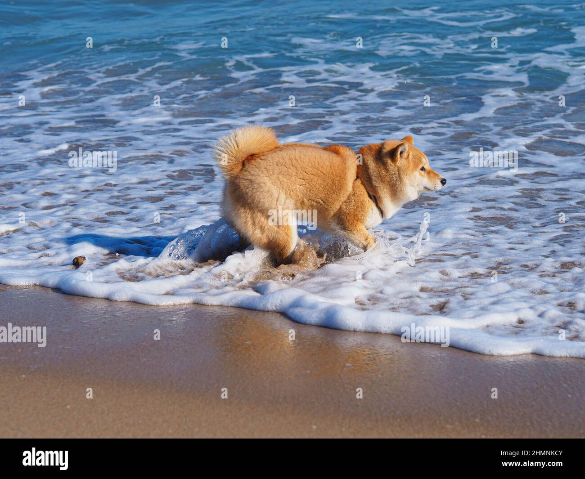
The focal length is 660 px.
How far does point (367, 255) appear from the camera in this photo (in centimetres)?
556

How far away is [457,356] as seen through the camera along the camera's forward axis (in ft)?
13.3

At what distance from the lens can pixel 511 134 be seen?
10234 millimetres

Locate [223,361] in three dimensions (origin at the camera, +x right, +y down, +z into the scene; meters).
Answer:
(-0.41, 0.74, 3.96)

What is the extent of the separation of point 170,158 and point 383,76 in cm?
671

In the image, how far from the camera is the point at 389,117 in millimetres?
11469

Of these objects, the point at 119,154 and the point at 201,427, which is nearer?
the point at 201,427

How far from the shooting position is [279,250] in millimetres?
5359

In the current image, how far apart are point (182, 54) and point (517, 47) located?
831cm

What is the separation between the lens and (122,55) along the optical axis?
1702cm

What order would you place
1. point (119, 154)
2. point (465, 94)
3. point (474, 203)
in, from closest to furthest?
point (474, 203)
point (119, 154)
point (465, 94)

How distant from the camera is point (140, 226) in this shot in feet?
22.4

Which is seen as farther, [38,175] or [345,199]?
[38,175]

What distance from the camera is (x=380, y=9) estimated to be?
20.8 meters

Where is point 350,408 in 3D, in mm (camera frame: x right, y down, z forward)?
(302, 878, 3410)

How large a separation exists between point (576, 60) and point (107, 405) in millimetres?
14263

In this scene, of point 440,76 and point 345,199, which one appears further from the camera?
point 440,76

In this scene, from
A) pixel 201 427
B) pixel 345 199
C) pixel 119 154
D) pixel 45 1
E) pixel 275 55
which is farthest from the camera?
pixel 45 1

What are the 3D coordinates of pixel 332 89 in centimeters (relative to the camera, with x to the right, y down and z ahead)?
(82, -311, 1361)

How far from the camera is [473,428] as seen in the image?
3.27 m

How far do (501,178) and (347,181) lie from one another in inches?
141

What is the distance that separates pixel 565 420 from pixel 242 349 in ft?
6.23
